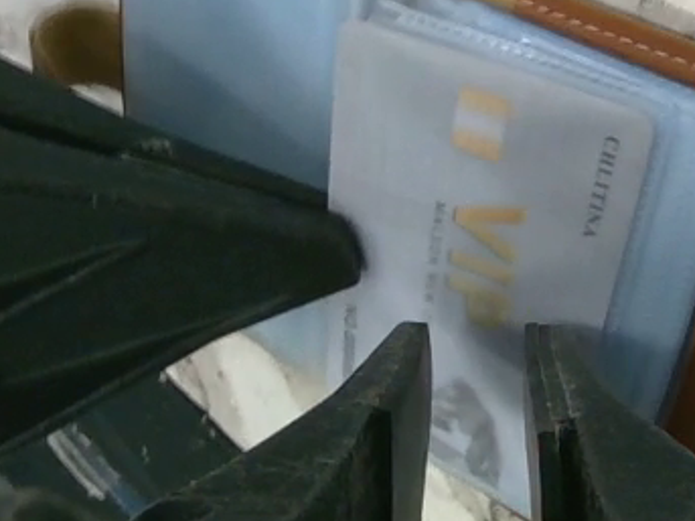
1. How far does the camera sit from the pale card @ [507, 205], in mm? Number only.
143
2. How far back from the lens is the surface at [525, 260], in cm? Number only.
14.5
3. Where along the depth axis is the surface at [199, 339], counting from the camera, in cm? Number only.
16.7
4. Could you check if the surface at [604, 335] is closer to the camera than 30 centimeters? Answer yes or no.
Yes.
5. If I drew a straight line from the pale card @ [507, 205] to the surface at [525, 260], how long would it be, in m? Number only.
0.010
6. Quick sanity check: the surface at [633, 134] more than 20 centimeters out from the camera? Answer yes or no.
No.
